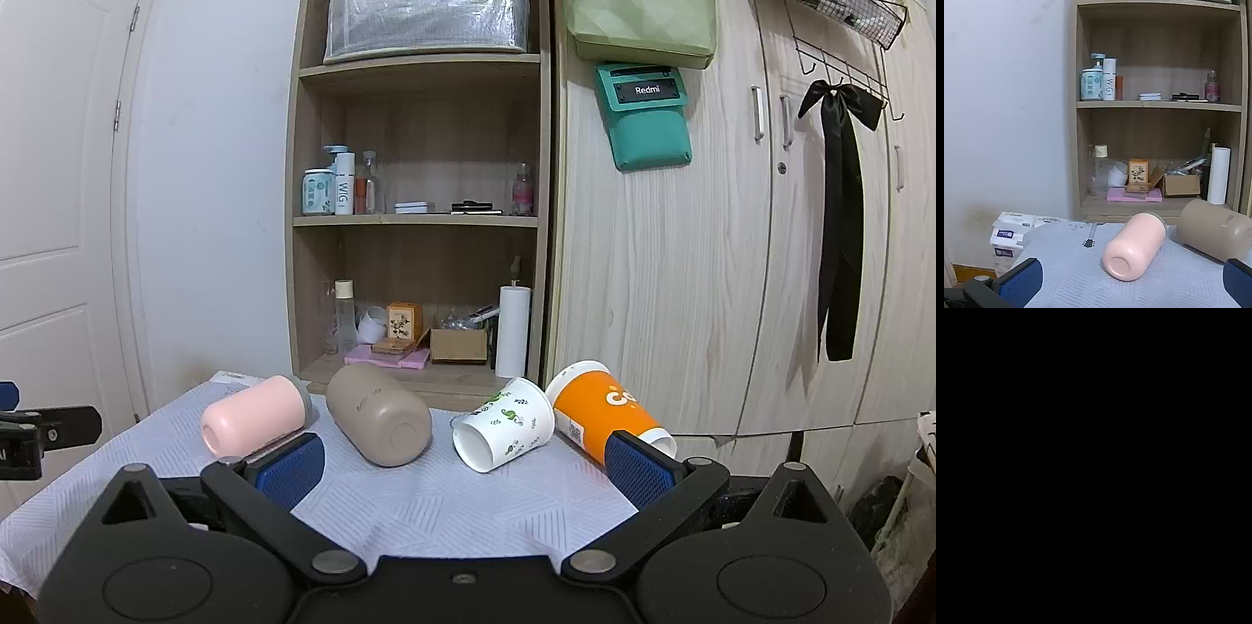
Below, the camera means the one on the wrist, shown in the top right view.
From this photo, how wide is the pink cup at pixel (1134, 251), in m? 0.058
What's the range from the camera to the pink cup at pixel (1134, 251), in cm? 34.4
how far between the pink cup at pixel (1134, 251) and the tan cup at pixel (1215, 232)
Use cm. 12.2
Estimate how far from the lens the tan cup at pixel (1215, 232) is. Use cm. 38.2
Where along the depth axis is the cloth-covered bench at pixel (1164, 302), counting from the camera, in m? 0.318
